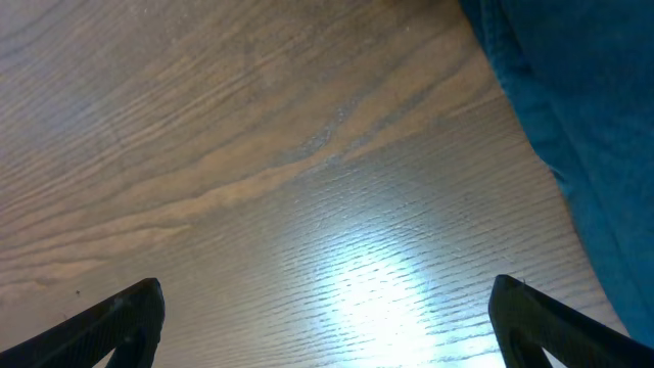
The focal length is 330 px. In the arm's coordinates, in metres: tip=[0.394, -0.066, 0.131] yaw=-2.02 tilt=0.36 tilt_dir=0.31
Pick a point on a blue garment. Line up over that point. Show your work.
Blue garment: at (572, 102)
Spot straight below the gripper: (376, 200)
Offset right in the picture ~ 0.106 m
Offset up in the picture ~ 0.064 m
Picture right, in the arm's axes = (cos(yaw), sin(yaw)) = (cos(-2.02), sin(-2.02)) = (-0.434, -0.901)
Picture up, in the arm's axes = (-sin(yaw), cos(yaw)) = (0.901, -0.434)
Move = offset right * picture right + offset up * picture up = 0.106 * (-0.434, -0.901) + 0.064 * (0.901, -0.434) = (0.012, -0.123) m
New position = tip + move = (0.394, -0.066) + (0.012, -0.123) = (0.406, -0.189) m
Length of the move = sqrt(0.012**2 + (-0.123)**2) = 0.124 m
Lined up before the move (within 0.02 m)? 0.124 >= 0.02, so no
